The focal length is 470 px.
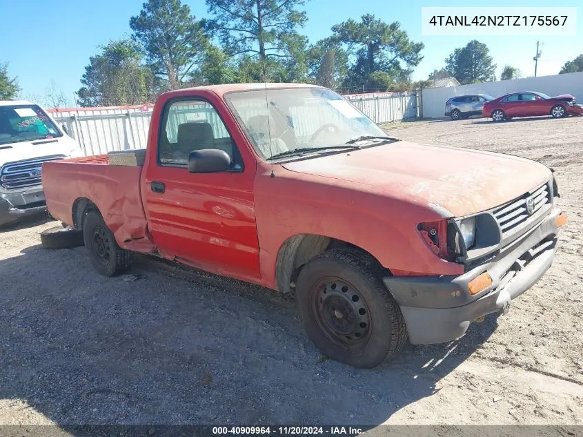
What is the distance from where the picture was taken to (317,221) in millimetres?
3189

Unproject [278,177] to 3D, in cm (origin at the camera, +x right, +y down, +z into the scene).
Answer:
(-10, -30, 342)

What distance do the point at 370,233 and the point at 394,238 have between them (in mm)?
164

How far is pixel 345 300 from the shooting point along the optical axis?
3.24 meters

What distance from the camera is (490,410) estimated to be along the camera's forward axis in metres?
2.81

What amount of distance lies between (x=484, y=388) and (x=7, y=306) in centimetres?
461

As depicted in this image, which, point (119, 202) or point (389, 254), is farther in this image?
point (119, 202)

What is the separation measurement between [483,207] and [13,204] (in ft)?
26.4

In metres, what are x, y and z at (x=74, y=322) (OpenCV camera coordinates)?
(-2.03, 0.98, 4.43)

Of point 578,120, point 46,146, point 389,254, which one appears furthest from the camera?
point 578,120

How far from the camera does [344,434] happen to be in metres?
2.74

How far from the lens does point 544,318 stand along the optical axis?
12.3ft

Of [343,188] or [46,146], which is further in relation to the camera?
[46,146]

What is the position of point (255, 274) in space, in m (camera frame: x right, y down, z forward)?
(-0.29, 0.45, 3.81)

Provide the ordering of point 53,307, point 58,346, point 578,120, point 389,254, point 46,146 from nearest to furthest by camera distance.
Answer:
1. point 389,254
2. point 58,346
3. point 53,307
4. point 46,146
5. point 578,120

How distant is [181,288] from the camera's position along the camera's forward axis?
16.5 feet

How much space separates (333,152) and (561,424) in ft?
7.80

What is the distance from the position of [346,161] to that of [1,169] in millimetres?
7098

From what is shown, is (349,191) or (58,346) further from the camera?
(58,346)

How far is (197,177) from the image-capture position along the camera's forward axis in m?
3.99

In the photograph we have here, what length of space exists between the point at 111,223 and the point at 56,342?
1.46m

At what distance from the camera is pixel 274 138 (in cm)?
381

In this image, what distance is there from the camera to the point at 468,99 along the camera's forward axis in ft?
97.5
